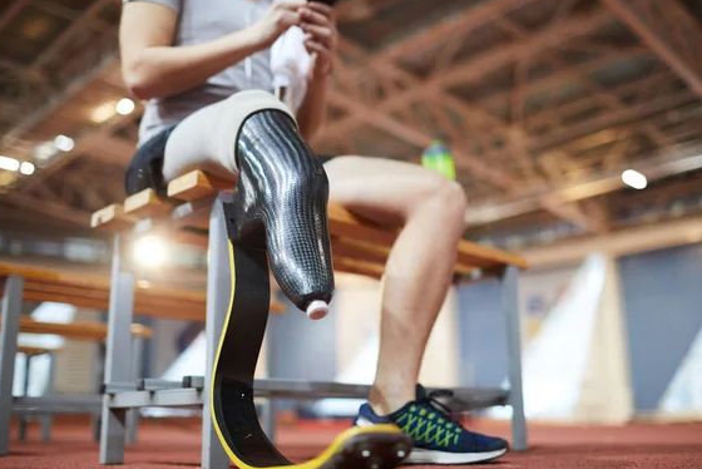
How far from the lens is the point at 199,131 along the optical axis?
1.00 meters

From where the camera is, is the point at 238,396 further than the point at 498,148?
No

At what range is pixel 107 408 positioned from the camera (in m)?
1.26

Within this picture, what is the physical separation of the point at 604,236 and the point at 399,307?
7909 mm

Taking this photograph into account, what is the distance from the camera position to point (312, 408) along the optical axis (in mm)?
9786

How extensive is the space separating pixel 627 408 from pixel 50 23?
23.2ft

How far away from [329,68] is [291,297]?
677mm

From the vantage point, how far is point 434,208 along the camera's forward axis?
1103 mm

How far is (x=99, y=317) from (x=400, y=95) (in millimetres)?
5797

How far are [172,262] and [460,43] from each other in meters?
5.96

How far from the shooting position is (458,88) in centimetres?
599

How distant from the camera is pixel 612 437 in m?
2.70

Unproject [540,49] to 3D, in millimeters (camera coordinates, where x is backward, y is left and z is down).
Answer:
(-4965, -1419, -1381)

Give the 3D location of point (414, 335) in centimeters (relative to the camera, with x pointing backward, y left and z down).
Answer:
(-100, -10, 15)

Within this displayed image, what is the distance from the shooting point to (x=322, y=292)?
0.70 meters

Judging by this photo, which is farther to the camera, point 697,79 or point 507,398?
point 697,79

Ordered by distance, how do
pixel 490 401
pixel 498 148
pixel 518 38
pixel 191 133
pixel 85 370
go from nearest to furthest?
pixel 191 133 < pixel 490 401 < pixel 518 38 < pixel 498 148 < pixel 85 370

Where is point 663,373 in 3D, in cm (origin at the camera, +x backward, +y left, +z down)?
(-747, -354, 157)

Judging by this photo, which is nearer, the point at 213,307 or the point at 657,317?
the point at 213,307

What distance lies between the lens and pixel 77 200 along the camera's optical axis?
8.49 metres

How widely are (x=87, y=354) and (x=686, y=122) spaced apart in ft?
25.6

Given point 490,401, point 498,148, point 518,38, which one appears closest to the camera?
point 490,401

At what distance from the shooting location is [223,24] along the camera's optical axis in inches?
48.8
